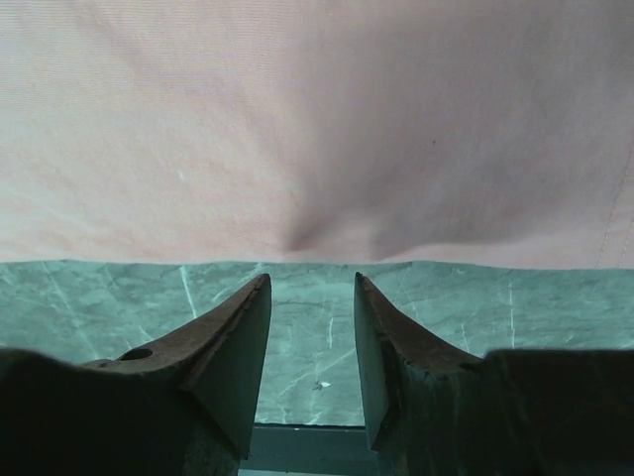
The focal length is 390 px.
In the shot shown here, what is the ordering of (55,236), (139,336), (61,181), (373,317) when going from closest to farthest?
1. (373,317)
2. (61,181)
3. (55,236)
4. (139,336)

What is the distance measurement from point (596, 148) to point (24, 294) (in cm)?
28.6

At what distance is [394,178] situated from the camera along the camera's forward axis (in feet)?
0.45

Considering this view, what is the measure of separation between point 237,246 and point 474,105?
0.356ft

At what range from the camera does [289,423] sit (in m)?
0.32

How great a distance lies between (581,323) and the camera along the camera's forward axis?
179 mm

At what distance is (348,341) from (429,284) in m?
0.07

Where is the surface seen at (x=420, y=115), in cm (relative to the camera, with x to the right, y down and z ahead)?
(2.9, -3.7, 11.8)

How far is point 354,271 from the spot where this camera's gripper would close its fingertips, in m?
0.03

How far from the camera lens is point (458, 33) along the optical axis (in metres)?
0.10

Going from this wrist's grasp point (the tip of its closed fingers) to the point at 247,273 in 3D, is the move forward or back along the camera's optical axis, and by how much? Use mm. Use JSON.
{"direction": "forward", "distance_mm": 34}

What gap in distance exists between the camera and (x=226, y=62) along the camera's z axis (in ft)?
0.37

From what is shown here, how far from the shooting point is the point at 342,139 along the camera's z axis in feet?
0.42

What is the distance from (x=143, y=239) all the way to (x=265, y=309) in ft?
0.25

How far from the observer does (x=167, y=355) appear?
75 millimetres

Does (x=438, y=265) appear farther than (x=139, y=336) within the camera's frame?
No

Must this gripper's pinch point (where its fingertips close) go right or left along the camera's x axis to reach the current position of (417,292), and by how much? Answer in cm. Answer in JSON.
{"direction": "right", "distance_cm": 4.8}

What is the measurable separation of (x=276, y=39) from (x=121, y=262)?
0.450 ft

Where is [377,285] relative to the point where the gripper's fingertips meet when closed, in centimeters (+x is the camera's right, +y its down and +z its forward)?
(2.9, 0.4, 2.9)

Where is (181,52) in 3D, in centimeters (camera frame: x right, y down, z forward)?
(-4.2, -5.4, 11.3)

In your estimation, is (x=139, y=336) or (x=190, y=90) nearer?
(x=190, y=90)

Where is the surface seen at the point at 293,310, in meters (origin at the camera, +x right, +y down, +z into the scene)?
(-0.016, 0.039, 0.201)

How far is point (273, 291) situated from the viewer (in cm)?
19.1

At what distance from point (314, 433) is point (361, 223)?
0.24 meters

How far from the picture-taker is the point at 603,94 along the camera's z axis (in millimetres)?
107

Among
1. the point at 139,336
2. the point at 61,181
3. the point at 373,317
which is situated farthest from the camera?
the point at 139,336
